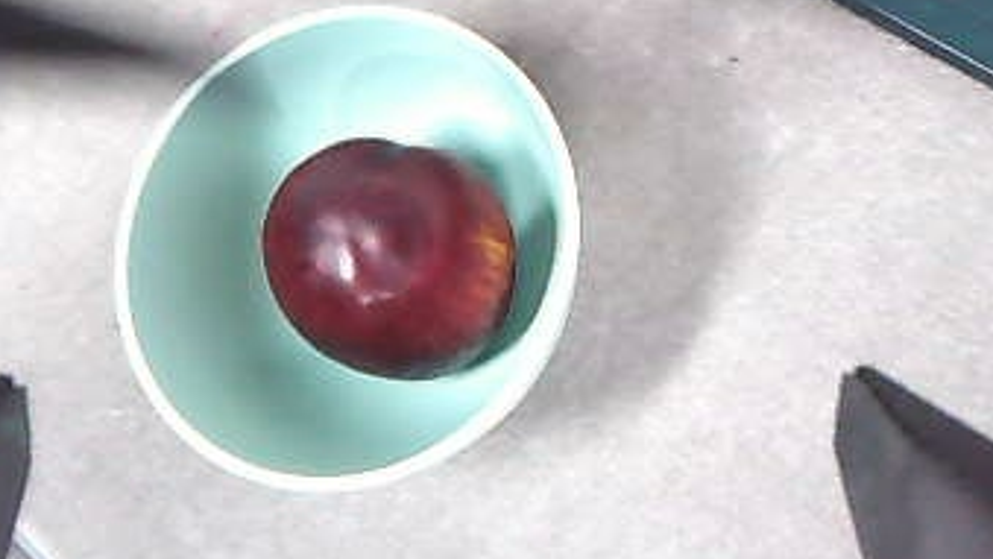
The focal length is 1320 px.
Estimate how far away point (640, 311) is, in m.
0.346
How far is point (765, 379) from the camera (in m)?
0.330
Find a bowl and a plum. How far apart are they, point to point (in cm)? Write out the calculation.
Bowl: at (191, 282), depth ≈ 34.5 cm
Plum: at (391, 256), depth ≈ 30.9 cm
Offset across the image ≈ 5.4 cm
Depth offset = 34.5 - 30.9 = 3.6 cm
Distance = √(offset across the image² + depth offset²) = √(5.4² + 3.6²) = 6.5 cm
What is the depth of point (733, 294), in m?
0.340
